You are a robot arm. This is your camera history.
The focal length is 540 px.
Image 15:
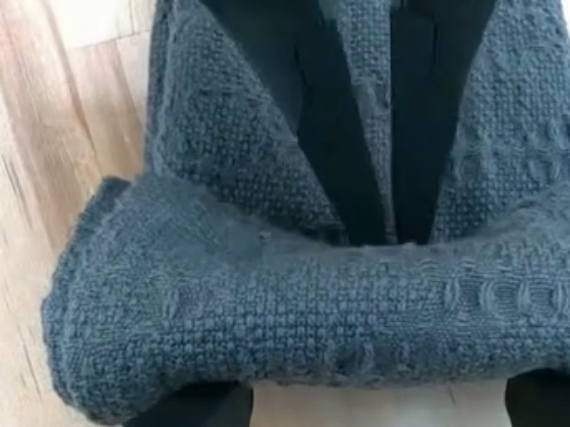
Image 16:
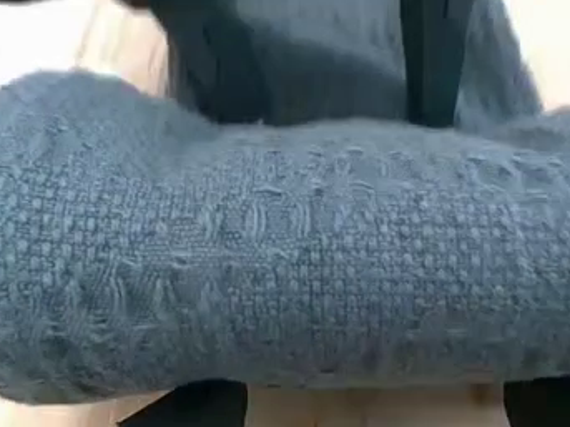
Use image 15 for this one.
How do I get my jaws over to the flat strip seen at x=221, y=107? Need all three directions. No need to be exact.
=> left 34 millimetres; up 53 millimetres; forward 20 millimetres
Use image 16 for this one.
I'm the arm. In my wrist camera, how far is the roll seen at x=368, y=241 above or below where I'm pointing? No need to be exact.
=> up 38 millimetres
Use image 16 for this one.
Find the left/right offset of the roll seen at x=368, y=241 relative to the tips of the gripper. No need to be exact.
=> left 6 millimetres
